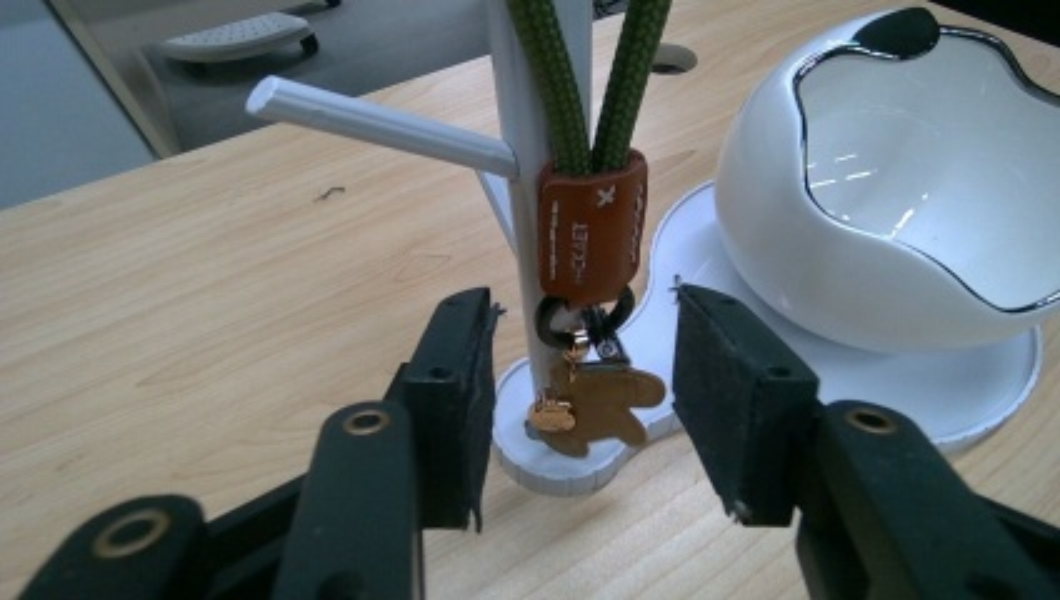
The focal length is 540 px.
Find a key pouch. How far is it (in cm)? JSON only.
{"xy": [591, 206], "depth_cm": 10.5}
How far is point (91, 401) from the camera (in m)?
0.243
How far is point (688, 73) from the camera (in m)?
0.402
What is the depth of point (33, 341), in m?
0.266
